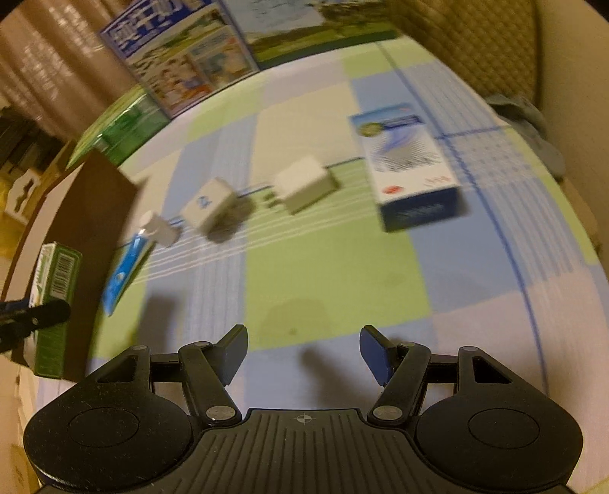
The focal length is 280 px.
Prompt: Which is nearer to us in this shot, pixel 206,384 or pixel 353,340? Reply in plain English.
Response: The nearer one is pixel 206,384.

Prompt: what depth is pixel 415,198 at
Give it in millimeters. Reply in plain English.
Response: Approximately 193 mm.

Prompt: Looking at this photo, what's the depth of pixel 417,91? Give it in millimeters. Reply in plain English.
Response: 300 mm or so.

